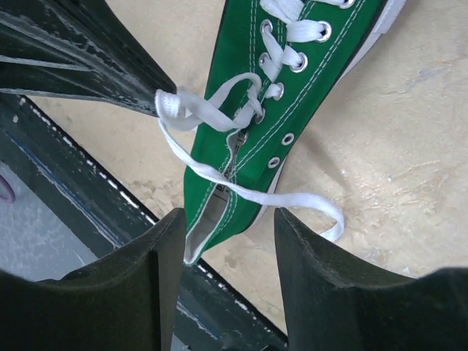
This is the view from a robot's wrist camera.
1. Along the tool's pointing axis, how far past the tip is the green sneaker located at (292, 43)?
70 millimeters
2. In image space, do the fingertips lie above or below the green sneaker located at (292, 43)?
Below
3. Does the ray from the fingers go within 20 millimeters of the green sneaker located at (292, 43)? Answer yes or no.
No
